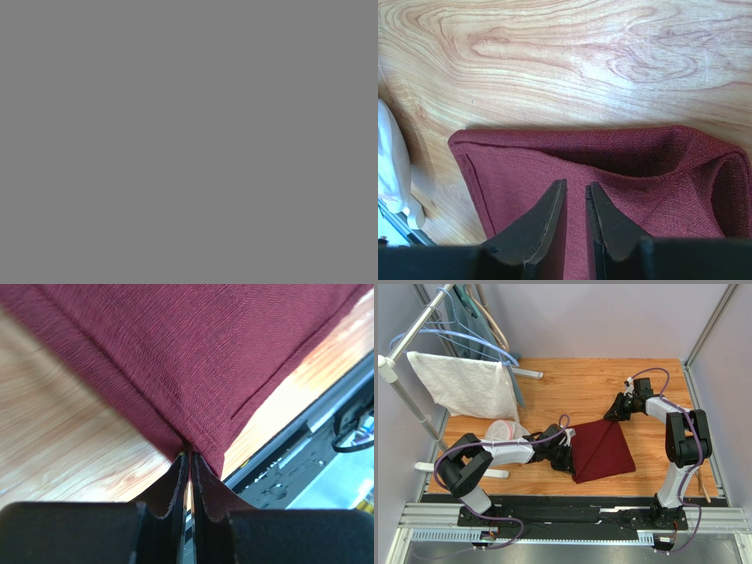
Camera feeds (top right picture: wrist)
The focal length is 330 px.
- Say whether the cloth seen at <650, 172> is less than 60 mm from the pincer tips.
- Yes.
